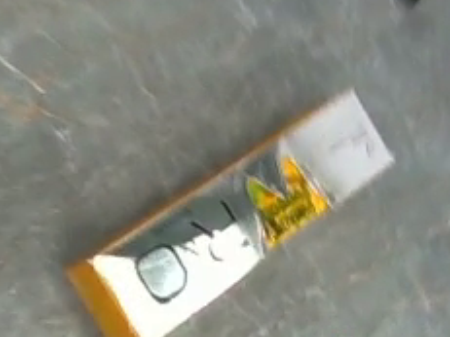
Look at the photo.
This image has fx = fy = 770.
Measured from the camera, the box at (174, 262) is 13.9in away.
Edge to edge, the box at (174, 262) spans 1.9in.
